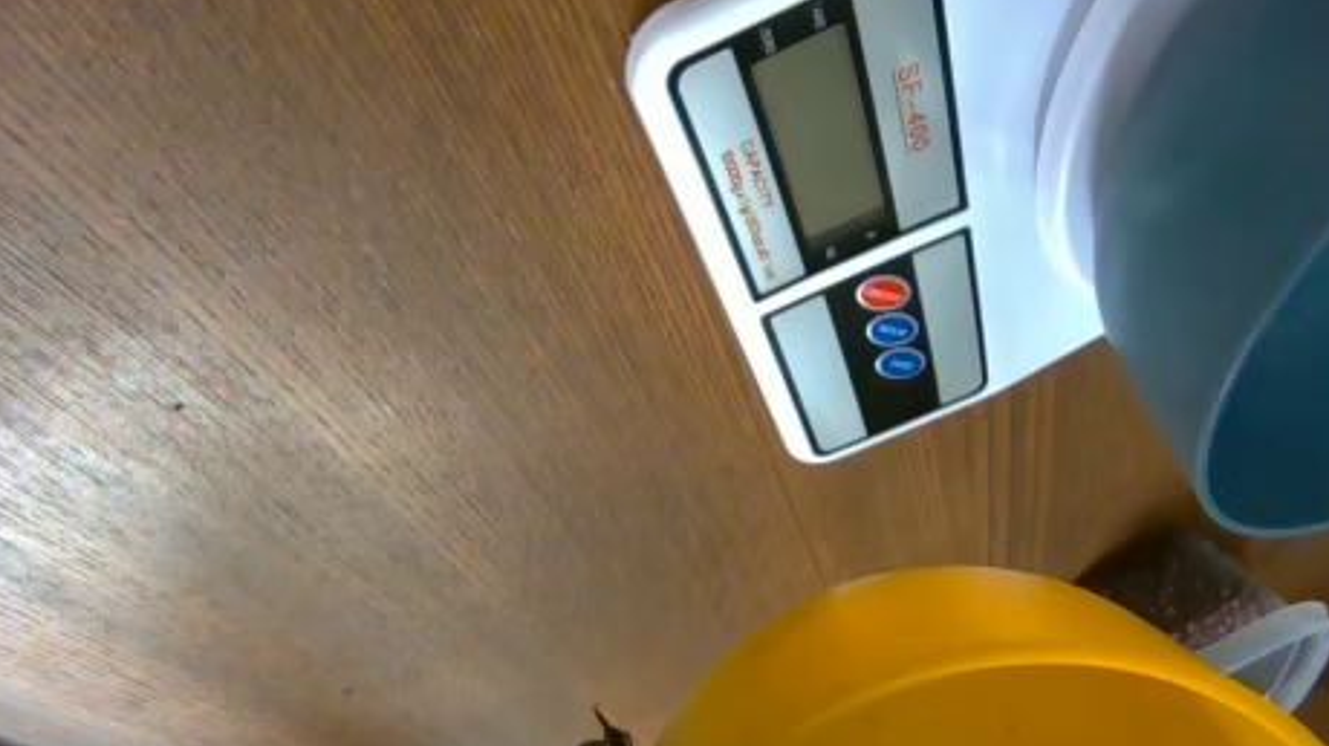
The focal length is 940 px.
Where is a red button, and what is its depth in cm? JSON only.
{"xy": [885, 290], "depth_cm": 24.4}
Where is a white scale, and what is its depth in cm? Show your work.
Pixel: (879, 88)
Edges: (703, 253), (1151, 59)
Size in the image = sqrt((1151 - 703)^2 + (253 - 59)^2) = 488 px
Real size ≈ 10.2 cm
Depth = focal length * real size / size in the image = 940 * 10.2 / 488 = 19.6 cm
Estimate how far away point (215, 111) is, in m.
0.174
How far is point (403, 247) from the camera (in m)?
0.208
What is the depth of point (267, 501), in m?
0.247
